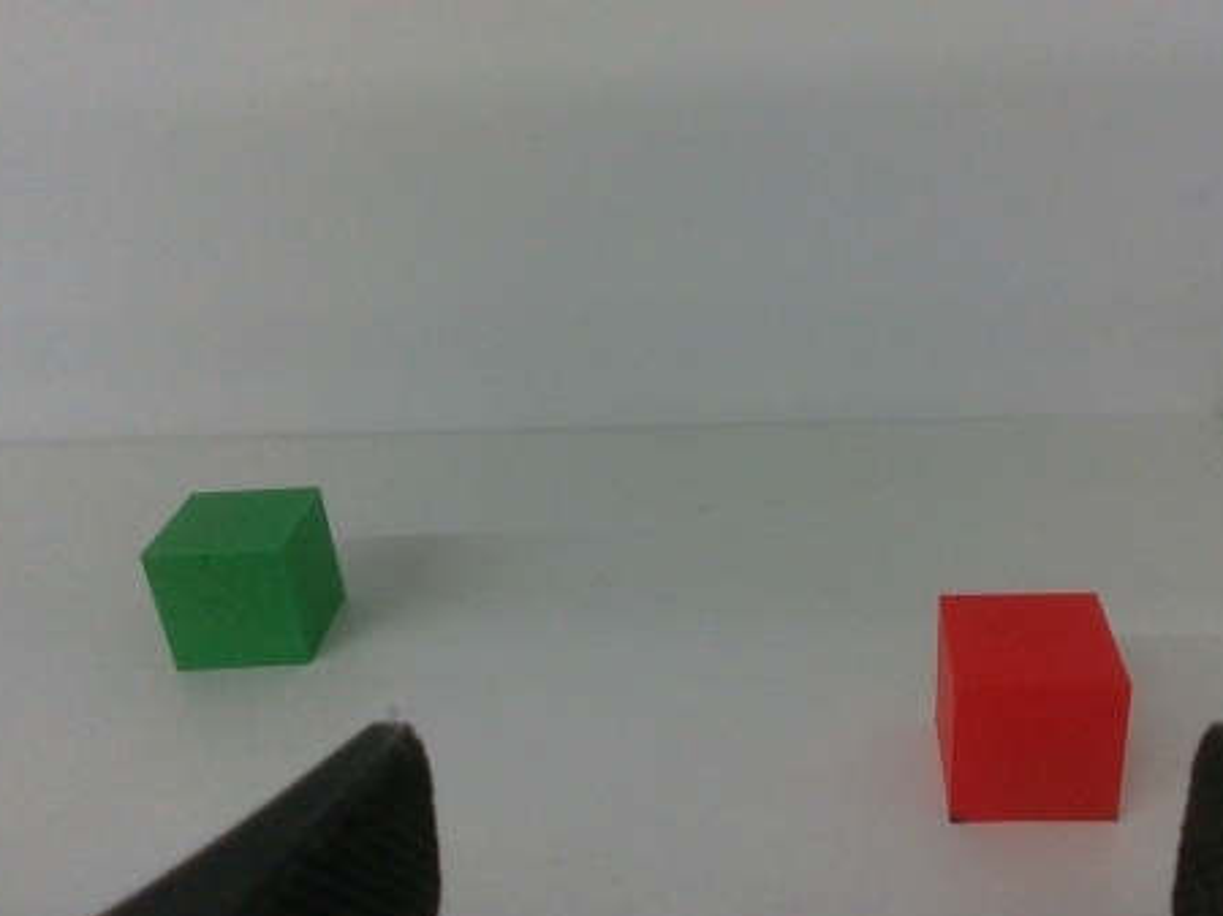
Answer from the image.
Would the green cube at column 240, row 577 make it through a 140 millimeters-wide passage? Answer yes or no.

yes

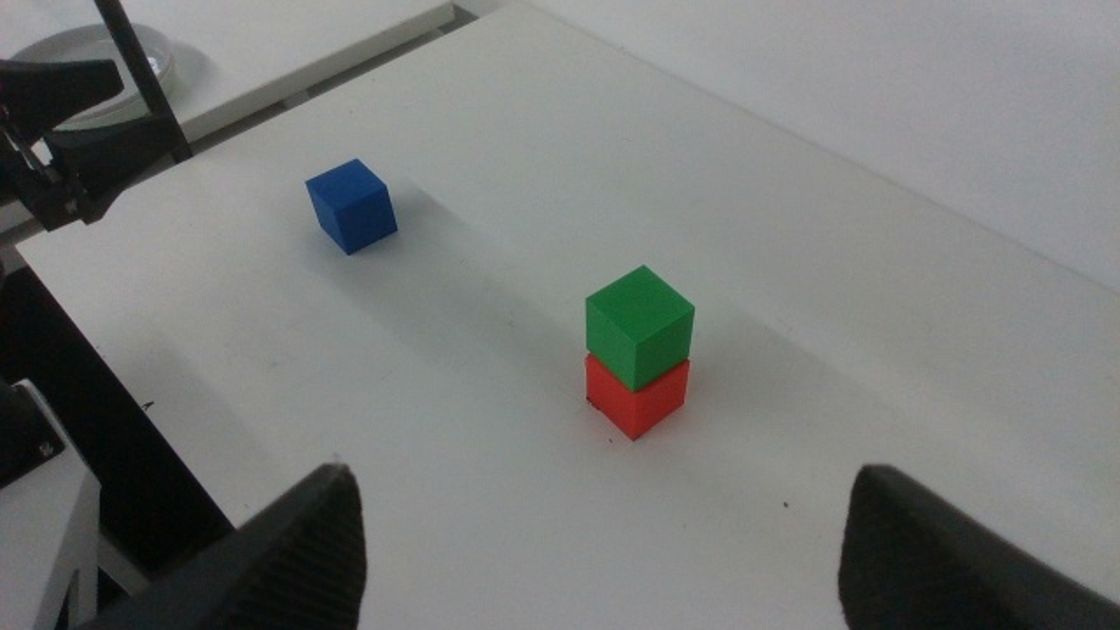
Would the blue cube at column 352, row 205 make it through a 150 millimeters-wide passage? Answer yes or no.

yes

